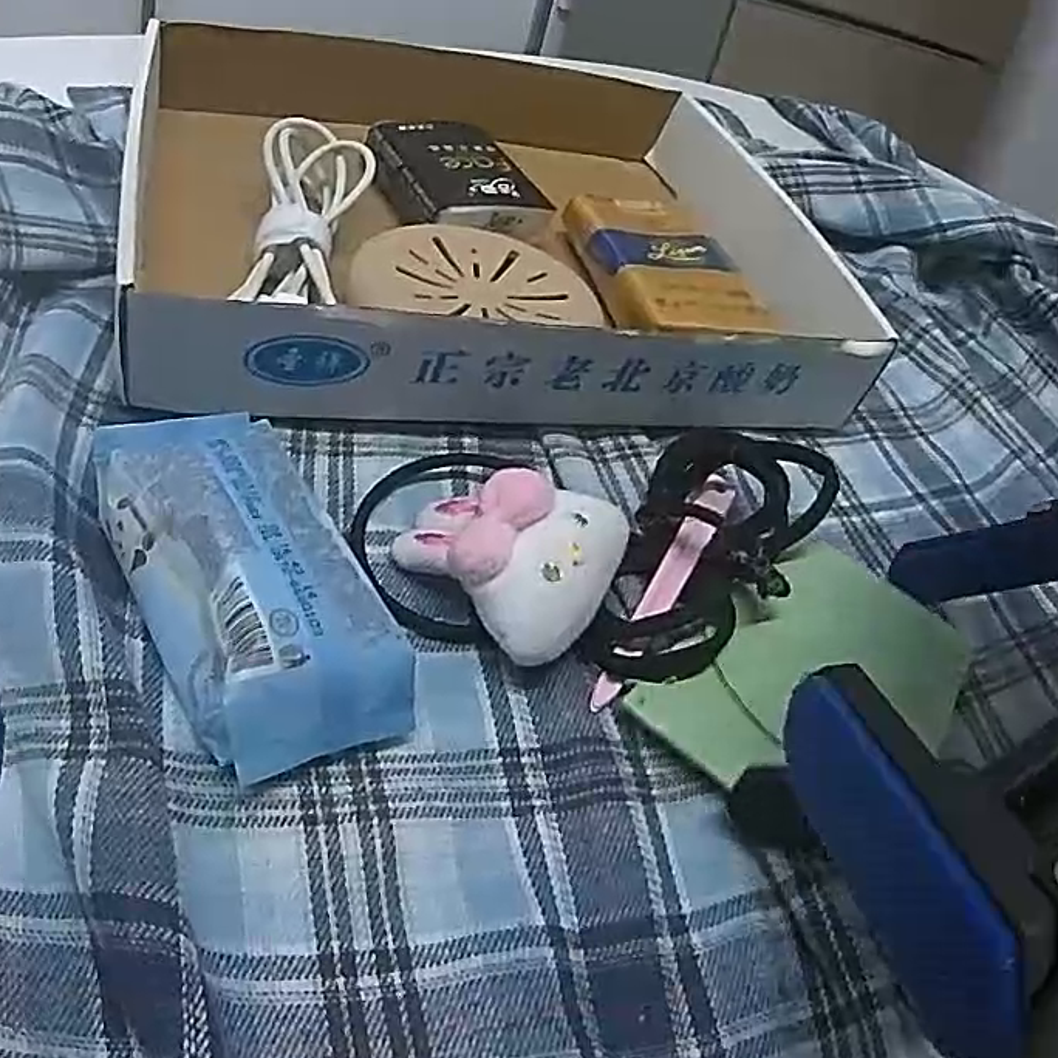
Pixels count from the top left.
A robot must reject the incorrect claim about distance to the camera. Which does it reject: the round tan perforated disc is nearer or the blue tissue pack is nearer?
the round tan perforated disc is nearer
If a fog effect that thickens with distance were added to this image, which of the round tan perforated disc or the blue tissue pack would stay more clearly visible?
the blue tissue pack
